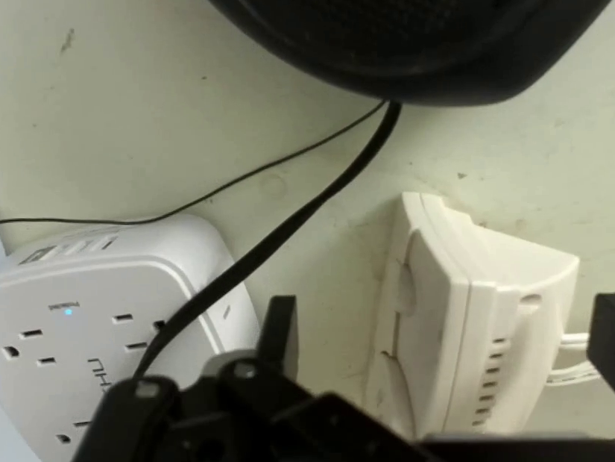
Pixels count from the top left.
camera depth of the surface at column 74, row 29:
8 in.
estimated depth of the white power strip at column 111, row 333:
8 in.
